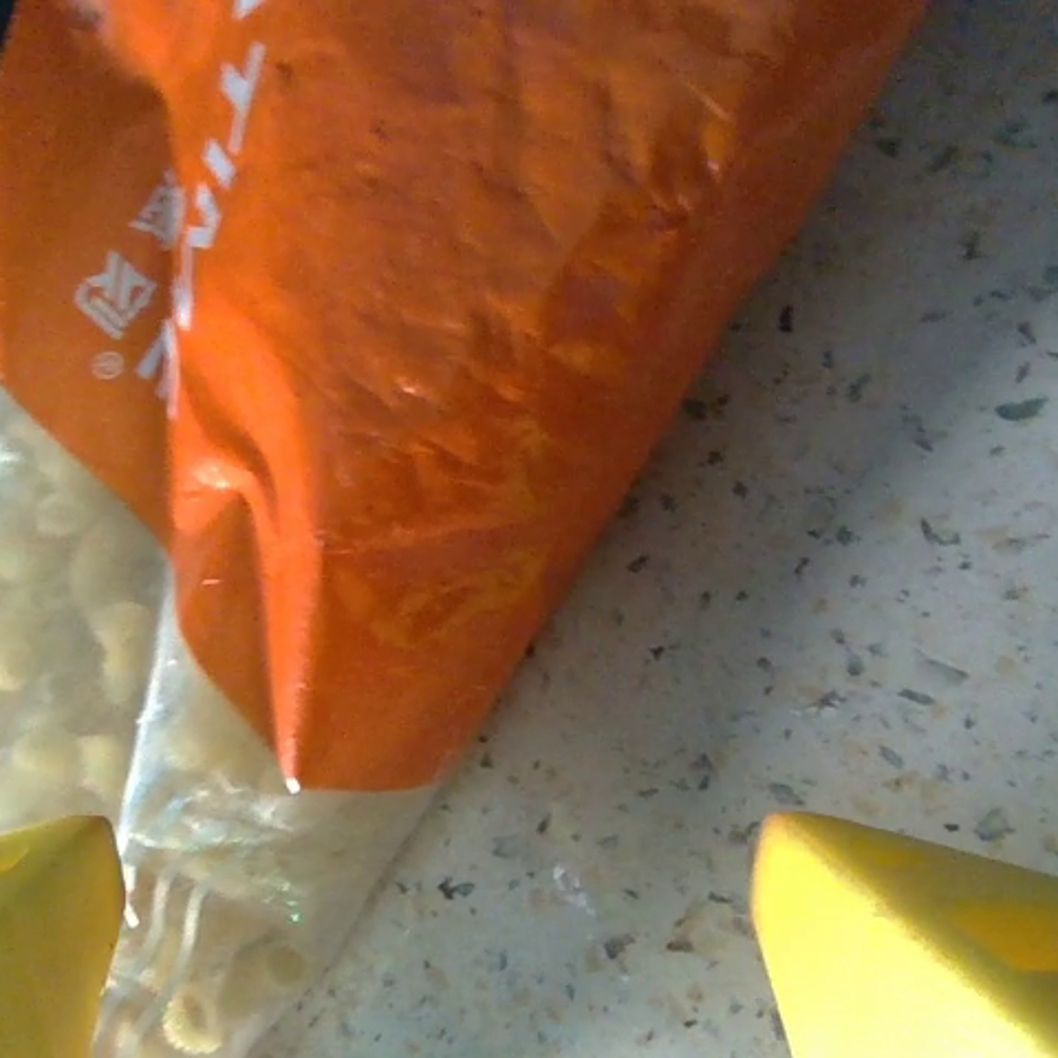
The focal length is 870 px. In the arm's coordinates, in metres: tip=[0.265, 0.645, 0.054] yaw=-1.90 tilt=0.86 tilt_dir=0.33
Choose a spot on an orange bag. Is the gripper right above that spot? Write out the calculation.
Orange bag: at (441, 331)
Going straight down, the gripper lands at: (572, 822)
Gap right in the image ≈ 0.012 m (measured in the arm's xy plane; from this camera angle, the point appears left of the landing spot)
Gap up in the image ≈ 0.053 m
Image right, in the arm's axes = (cos(yaw), sin(yaw)) = (cos(-1.90), sin(-1.90)) = (-0.323, -0.946)
Image up, in the arm's axes = (-sin(yaw), cos(yaw)) = (0.946, -0.323)
Move = gap right × image right + gap up × image up = 0.012 × (-0.323, -0.946) + 0.053 × (0.946, -0.323) = (0.046, -0.028) m
New position = tip + move = (0.265, 0.645) + (0.046, -0.028) = (0.311, 0.617) m
Length of the move = √(0.046² + (-0.028)²) = 0.054 m
Lined up (within 0.02 m)? 0.054 ≥ 0.02, so no
